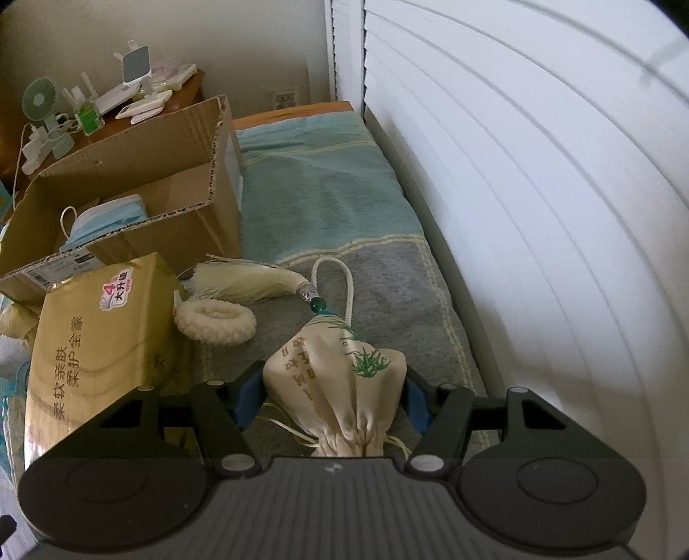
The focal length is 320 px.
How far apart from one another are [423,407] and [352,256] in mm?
127

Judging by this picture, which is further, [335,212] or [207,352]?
[335,212]

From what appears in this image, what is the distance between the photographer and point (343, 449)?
0.106 metres

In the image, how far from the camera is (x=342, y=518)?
4.3 centimetres

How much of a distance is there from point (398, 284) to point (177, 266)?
141mm

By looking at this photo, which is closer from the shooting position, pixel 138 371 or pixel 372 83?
pixel 138 371

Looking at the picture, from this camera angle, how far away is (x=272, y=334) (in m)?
0.185

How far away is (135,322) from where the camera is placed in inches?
5.20

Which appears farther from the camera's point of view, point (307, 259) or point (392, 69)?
point (392, 69)

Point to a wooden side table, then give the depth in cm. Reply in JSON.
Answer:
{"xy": [111, 129], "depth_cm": 50.3}

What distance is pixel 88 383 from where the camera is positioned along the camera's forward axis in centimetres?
11.5

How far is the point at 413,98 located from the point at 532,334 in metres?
0.197

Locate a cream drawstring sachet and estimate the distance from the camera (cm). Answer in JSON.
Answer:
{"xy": [336, 388], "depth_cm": 11.2}

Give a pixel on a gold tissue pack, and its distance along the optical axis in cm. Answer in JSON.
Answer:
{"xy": [108, 336], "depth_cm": 12.8}

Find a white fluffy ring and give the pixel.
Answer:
[215,323]

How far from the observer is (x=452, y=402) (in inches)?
3.26

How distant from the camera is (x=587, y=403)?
0.329 ft

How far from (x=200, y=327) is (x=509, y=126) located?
18.7cm

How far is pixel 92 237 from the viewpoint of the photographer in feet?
0.643

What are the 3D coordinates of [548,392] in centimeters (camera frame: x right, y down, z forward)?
(10.7, 4.8, 12.9)

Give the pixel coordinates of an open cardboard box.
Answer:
(142, 194)

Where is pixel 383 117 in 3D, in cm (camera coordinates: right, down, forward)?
(5.3, -19.0, 30.1)
